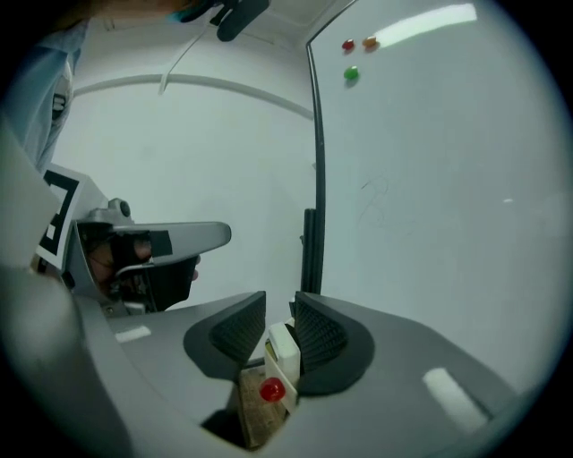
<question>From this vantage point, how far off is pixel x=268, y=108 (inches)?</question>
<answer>31.5 inches.</answer>
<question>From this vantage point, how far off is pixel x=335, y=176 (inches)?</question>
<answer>7.4 inches.</answer>
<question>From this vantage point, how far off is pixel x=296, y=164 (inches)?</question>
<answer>35.6 inches.</answer>
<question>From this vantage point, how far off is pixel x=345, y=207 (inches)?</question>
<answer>6.9 inches.</answer>
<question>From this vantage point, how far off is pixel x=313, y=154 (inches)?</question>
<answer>38.5 inches.</answer>
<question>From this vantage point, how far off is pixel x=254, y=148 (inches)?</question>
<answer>30.2 inches.</answer>
